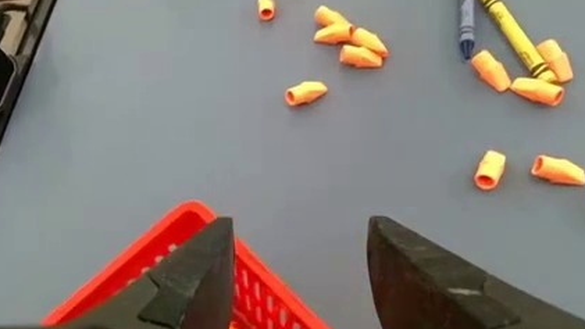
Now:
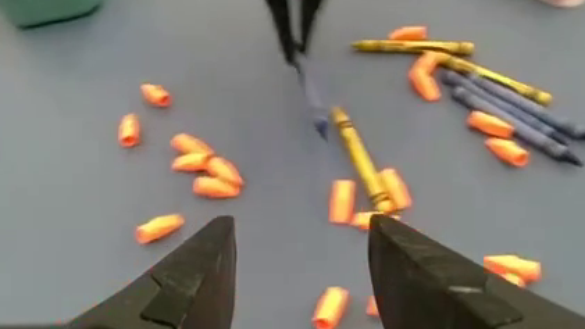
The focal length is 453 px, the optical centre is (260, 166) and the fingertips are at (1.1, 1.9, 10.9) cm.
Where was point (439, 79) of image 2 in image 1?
out of view
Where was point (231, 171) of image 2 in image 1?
[375, 42]
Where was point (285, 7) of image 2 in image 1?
out of view
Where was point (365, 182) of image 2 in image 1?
[521, 54]
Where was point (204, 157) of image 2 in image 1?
[347, 29]
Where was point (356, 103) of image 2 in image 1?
out of view
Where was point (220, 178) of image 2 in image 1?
[365, 47]
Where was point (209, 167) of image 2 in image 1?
[353, 37]
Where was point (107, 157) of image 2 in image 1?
[245, 32]
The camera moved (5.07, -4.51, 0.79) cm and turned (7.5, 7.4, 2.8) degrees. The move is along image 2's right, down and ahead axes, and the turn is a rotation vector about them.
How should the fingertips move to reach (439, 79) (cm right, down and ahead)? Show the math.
In image 1: out of view, so can't triangulate
Depth by eye: about 33.1 cm
Right of the camera = (x - centre x) * depth / focal length = (439 - 260) * 33.1 / 453 = 13.1 cm
Down from the camera = (y - centre y) * depth / focal length = (79 - 166) * 33.1 / 453 = -6.4 cm
Offset = (right, down, depth) - fingertips = (13.1, -6.4, 33.1) - (1.1, 1.9, 10.9) = (12.0, -8.3, 22.2) cm
Between the fingers? no
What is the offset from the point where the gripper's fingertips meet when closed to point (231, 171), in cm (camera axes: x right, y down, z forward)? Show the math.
In image 1: (375, 42)
Lens distortion: small
With the camera's turn undone = (375, 42) rotated by (-7.5, -7.4, -2.8) degrees = (308, 102)
Shift in x = 308 - 231 = 77 px
Pixels from centre = 308 - 260 = 48 px
Depth = (focal length * move right - pixels from centre * move ahead) / shift = (453 * 5.07 - 48 * 0.79) / 77 = (2296.71 - 37.92) / 77 = 2258.79 / 77 = 29.3 cm
Right of the camera = (x - centre x) * depth / focal length = (231 - 260) * 29.3 / 453 = -1.9 cm
Down from the camera = (y - centre y) * depth / focal length = (171 - 166) * 29.3 / 453 = 0.3 cm
Offset = (right, down, depth) - fingertips = (-1.9, 0.3, 29.3) - (1.1, 1.9, 10.9) = (-3.0, -1.6, 18.4) cm
Between the fingers? no
